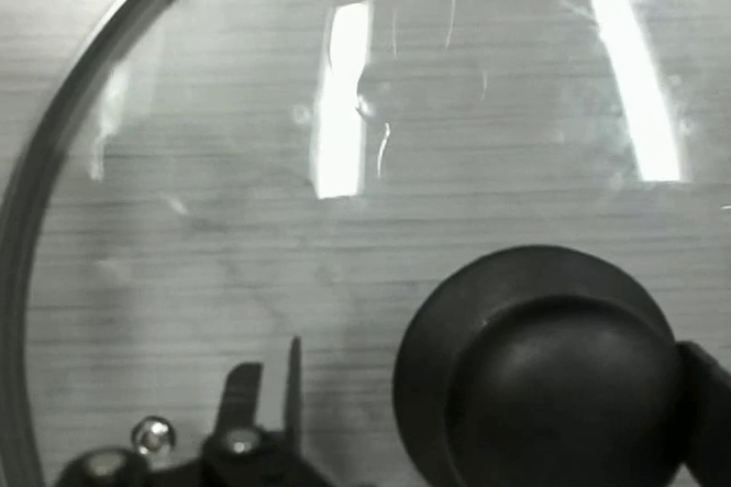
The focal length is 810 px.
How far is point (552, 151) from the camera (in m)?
0.201
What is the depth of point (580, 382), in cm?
14.7
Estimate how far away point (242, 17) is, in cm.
19.6
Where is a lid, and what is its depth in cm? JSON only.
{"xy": [422, 79], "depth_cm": 19.8}
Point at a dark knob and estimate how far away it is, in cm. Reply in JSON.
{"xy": [539, 360], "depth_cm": 14.8}
